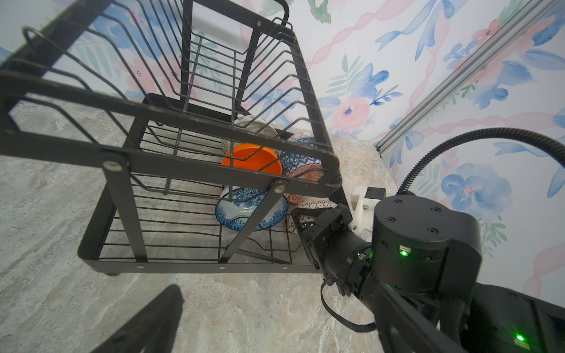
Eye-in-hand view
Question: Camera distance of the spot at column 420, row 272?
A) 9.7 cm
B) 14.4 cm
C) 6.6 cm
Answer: B)

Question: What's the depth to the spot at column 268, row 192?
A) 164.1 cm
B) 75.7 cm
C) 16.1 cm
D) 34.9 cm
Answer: C)

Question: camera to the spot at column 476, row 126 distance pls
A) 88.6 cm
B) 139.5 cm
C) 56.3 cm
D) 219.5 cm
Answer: C)

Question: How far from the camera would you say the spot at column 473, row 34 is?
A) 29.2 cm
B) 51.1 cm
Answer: B)

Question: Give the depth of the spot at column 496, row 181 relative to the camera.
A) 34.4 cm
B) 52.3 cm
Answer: B)

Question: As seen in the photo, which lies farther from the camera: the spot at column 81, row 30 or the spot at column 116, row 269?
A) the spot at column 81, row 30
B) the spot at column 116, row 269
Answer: B)

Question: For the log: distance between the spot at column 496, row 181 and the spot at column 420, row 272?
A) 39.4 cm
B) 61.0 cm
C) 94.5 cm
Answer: B)

